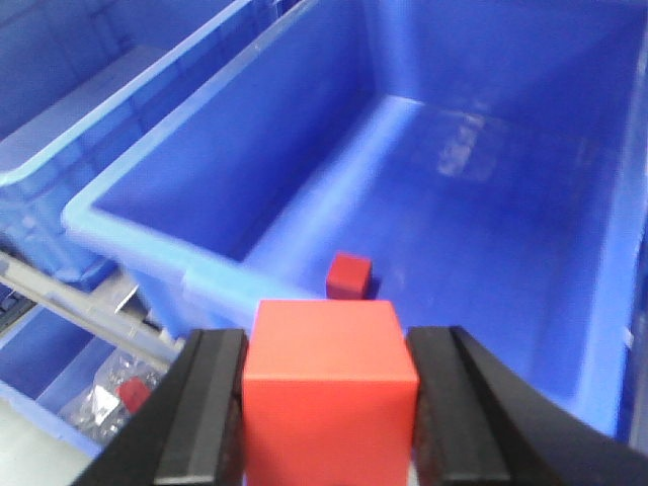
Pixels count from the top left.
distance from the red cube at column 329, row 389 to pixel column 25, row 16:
29.2 inches.
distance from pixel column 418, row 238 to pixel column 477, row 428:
17.1 inches.
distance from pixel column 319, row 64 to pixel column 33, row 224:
13.1 inches.
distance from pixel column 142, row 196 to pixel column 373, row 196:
9.8 inches.
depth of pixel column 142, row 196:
15.6 inches.
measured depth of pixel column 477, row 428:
3.0 inches.
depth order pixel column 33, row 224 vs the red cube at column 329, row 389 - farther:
Pixel column 33, row 224.
